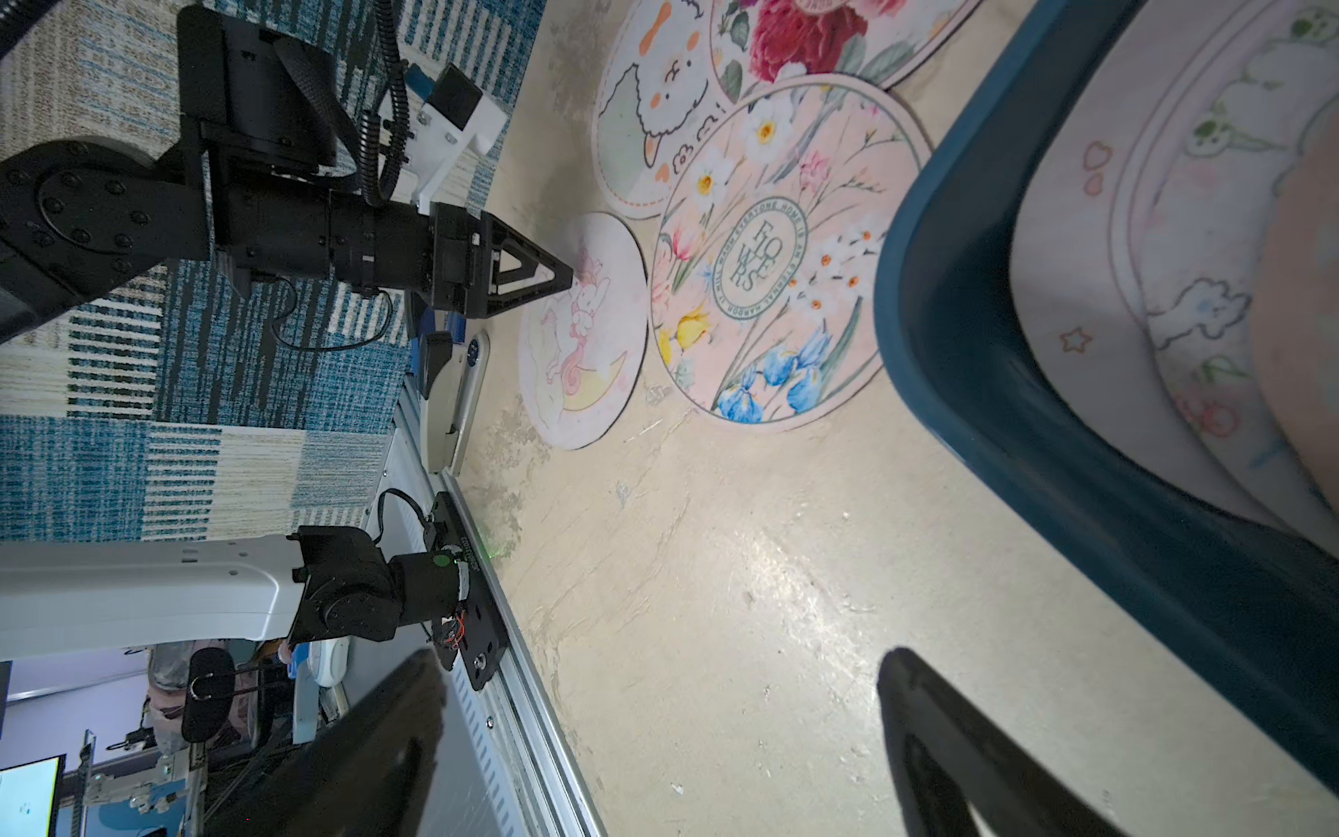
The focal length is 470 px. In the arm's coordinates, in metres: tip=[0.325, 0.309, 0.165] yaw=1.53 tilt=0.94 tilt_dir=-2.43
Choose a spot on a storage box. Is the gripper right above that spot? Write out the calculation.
Storage box: pixel (964, 347)
Going straight down, the gripper lands at: (905, 587)
Error right in the picture ≈ 0.038 m
Error up in the picture ≈ 0.085 m
Picture right, in the arm's axes = (cos(yaw), sin(yaw)) = (cos(1.53), sin(1.53)) = (0.041, 0.999)
Picture up, in the arm's axes = (-sin(yaw), cos(yaw)) = (-0.999, 0.041)
Move = error right * picture right + error up * picture up = 0.038 * (0.041, 0.999) + 0.085 * (-0.999, 0.041) = (-0.083, 0.041) m
Target = tip + move = (0.325, 0.309) + (-0.083, 0.041) = (0.242, 0.350) m
Length of the move = sqrt((-0.083)^2 + 0.041^2) = 0.093 m
Lined up (within 0.02 m)? 0.093 >= 0.02, so no
